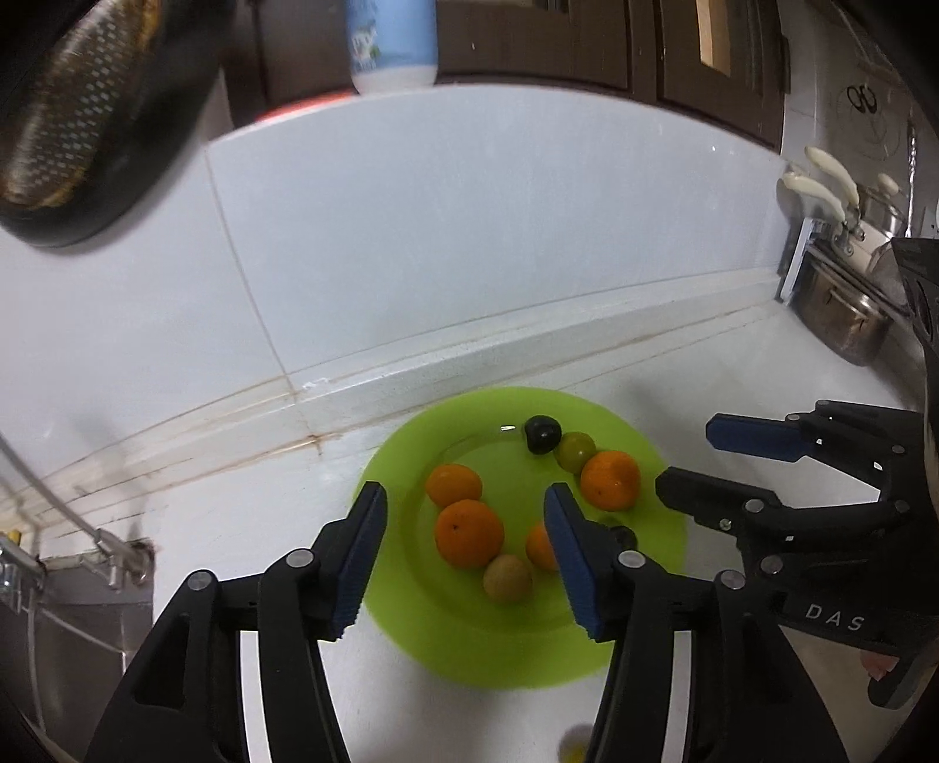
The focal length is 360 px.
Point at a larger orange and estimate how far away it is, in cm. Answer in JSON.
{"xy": [611, 479], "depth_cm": 20.7}
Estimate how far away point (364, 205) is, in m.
0.200
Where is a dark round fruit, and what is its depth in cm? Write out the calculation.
Position in the image: (541, 433)
Opposite edges: (539, 415), (547, 453)
Size in the image = sqrt((547 - 539)^2 + (453 - 415)^2) = 39 px
True size: about 2.8 cm
Depth = focal length * true size / size in the image = 360 * 2.8 / 39 = 25.8 cm
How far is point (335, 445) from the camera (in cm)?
28.9
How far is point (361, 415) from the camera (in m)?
0.296
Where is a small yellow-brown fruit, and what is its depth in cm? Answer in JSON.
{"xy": [506, 577], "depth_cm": 17.9}
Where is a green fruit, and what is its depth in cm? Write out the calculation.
Position in the image: (576, 449)
Opposite edges: (562, 467), (587, 434)
Size in the image = sqrt((587 - 562)^2 + (467 - 434)^2) = 41 px
True size: about 2.9 cm
Depth = focal length * true size / size in the image = 360 * 2.9 / 41 = 25.5 cm
